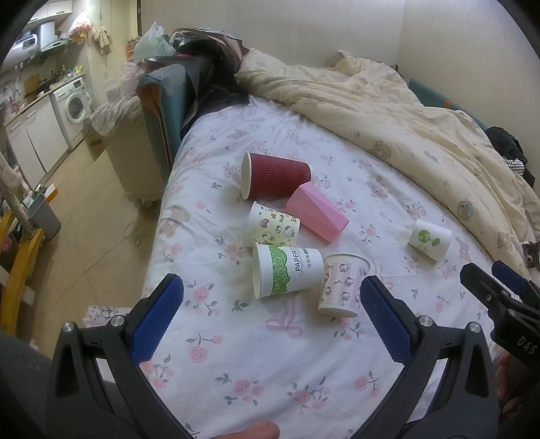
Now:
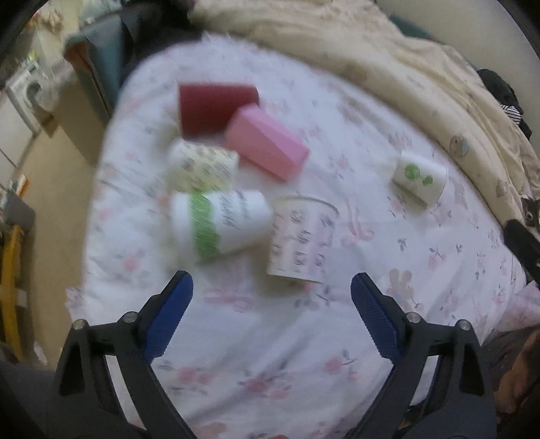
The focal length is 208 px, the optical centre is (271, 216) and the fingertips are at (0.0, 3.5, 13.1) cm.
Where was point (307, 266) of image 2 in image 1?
[350, 302]
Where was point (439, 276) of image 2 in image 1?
[444, 317]
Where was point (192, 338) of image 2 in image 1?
[252, 357]
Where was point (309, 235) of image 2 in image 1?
[352, 280]
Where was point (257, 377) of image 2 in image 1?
[302, 389]
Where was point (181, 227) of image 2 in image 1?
[264, 270]
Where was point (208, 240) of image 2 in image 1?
[282, 280]
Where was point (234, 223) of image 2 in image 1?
[300, 269]
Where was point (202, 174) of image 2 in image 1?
[274, 232]
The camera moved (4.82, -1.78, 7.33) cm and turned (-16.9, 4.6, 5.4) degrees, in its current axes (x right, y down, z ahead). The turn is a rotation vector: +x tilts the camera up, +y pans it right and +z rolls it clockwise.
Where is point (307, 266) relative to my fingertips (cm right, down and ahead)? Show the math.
Match in image 1: (350, 302)
Lens distortion: too large to triangulate
Depth ~ 16.6 cm
Right of the camera ~ 3.0 cm
Down from the camera ~ 4.1 cm
Offset = (right, down, depth) - fingertips = (3.0, 4.1, 16.6) - (0.0, 3.5, 13.1) = (3.0, 0.6, 3.5) cm
Between the fingers? no
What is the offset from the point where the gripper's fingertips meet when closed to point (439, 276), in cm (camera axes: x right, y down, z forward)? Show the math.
Match in image 1: (444, 317)
Lens distortion: too large to triangulate
Depth ~ 21.4 cm
Right of the camera ~ 23.8 cm
Down from the camera ~ 8.4 cm
Offset = (right, down, depth) - fingertips = (23.8, 8.4, 21.4) - (0.0, 3.5, 13.1) = (23.8, 4.9, 8.3) cm
Between the fingers? no
